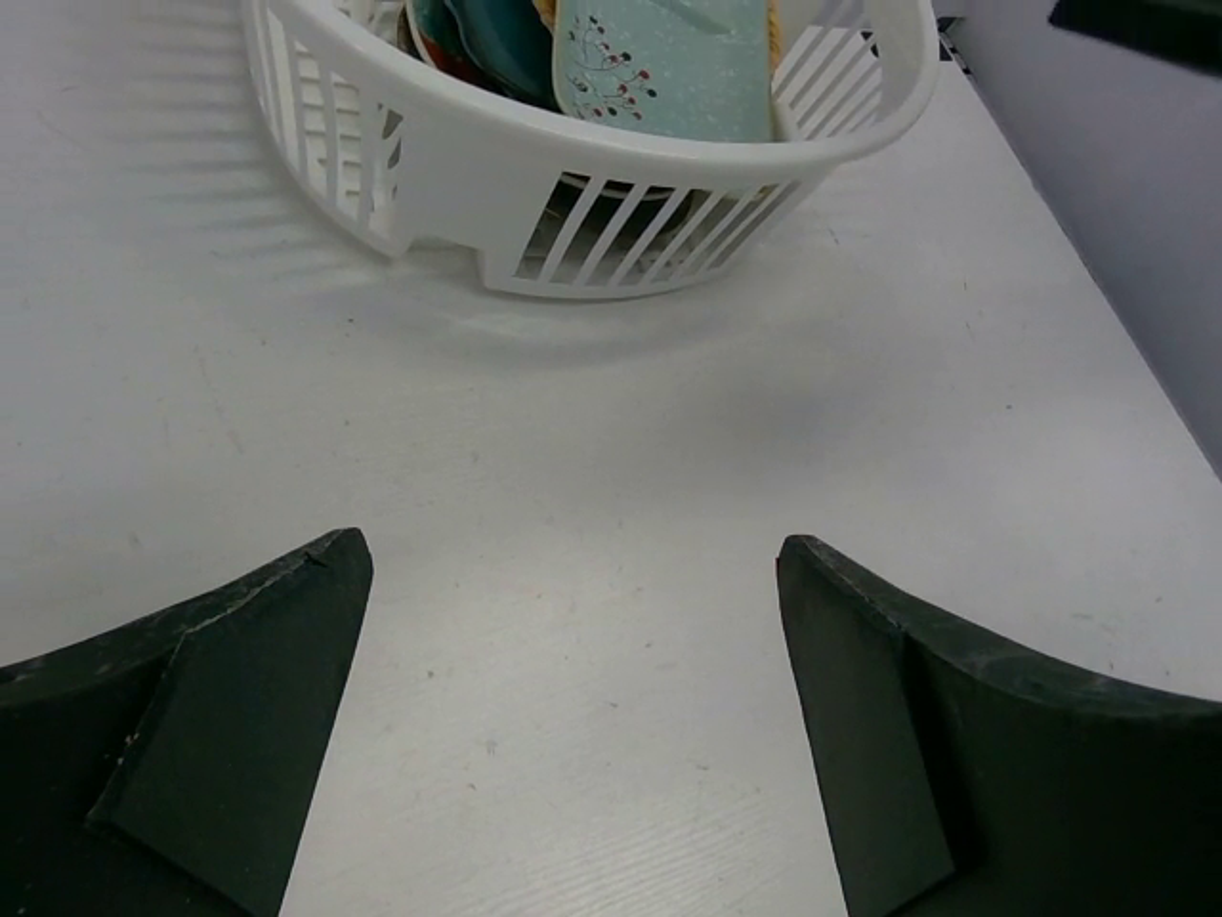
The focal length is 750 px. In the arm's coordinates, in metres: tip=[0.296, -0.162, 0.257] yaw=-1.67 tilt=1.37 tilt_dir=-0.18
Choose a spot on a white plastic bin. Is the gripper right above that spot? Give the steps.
White plastic bin: pixel (409, 153)
Where the gripper would land: (410, 719)
Error right in the image ≈ -0.043 m
Error up in the image ≈ 0.230 m
Image right, in the arm's axes = (cos(yaw), sin(yaw)) = (cos(-1.67), sin(-1.67)) = (-0.099, -0.995)
Image up, in the arm's axes = (-sin(yaw), cos(yaw)) = (0.995, -0.099)
Move = error right · image right + error up · image up = -0.043 · (-0.099, -0.995) + 0.230 · (0.995, -0.099) = (0.233, 0.020) m
Target = tip + move = (0.296, -0.162) + (0.233, 0.020) = (0.529, -0.142) m
Length of the move = √(0.233² + 0.020²) = 0.234 m
Lined up (within 0.02 m)? 0.234 ≥ 0.02, so no
